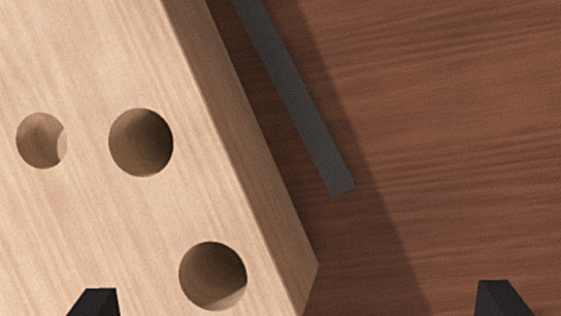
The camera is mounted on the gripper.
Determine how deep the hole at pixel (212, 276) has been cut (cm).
3.7
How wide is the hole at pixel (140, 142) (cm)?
2.0
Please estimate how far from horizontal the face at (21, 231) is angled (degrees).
0
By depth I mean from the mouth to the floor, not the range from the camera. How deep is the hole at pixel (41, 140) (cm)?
0.8
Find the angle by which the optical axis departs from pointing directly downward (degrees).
14
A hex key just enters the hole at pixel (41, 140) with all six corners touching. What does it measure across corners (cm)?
1.7
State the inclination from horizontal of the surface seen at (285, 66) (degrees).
0
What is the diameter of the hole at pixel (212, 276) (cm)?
2.1
